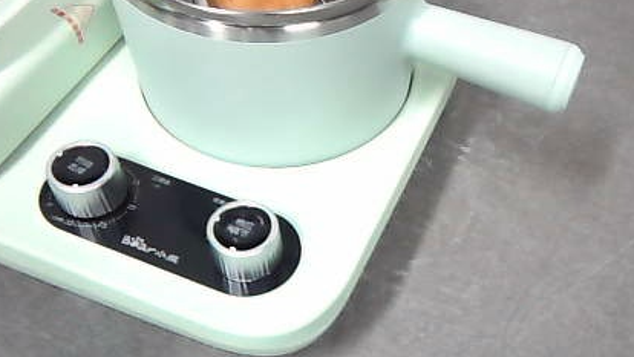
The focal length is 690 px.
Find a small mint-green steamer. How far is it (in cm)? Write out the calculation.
Pixel: (294, 86)
Edges: (127, 42), (565, 42)
Size in the image = 565 - 127 = 438 px
Actual size ≈ 20.5 cm
Depth = focal length × actual size / size in the image = 690 × 20.5 / 438 = 32.3 cm
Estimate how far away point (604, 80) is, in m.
0.49
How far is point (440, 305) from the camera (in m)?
0.38
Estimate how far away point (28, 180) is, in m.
0.35
